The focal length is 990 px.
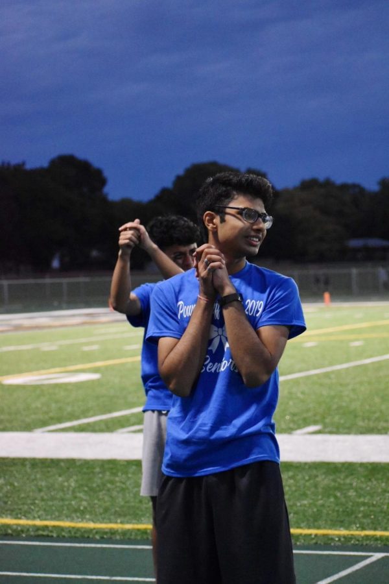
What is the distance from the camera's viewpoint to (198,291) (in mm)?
3434

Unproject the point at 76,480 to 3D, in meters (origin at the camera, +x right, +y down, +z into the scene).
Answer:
(-1.00, 1.58, 8.31)

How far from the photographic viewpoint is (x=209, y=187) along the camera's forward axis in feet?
11.6

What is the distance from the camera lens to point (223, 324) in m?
3.36

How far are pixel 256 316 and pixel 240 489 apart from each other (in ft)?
1.90

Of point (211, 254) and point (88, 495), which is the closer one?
point (211, 254)

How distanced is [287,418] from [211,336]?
8.12 metres

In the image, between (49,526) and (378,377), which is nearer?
(49,526)

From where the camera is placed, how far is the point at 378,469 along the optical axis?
8367mm

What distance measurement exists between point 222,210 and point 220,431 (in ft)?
2.52

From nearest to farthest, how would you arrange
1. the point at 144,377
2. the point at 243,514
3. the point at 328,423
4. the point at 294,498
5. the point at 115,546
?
the point at 243,514
the point at 144,377
the point at 115,546
the point at 294,498
the point at 328,423

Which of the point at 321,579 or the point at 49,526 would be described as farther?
the point at 49,526

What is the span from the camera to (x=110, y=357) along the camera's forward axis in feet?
66.2

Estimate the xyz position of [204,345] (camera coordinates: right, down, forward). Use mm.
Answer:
(33, 177, 3271)

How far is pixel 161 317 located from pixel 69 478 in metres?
5.26

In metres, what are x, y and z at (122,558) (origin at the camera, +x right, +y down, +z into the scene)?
(-0.43, 1.60, 5.93)

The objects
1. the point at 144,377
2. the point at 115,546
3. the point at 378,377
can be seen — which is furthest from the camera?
the point at 378,377

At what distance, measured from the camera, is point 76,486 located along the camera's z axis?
26.4ft

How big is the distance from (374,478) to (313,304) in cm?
3853

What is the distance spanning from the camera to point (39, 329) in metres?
30.4

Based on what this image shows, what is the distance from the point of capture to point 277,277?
11.3 ft

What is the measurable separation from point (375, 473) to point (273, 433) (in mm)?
5126

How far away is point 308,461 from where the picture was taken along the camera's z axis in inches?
347
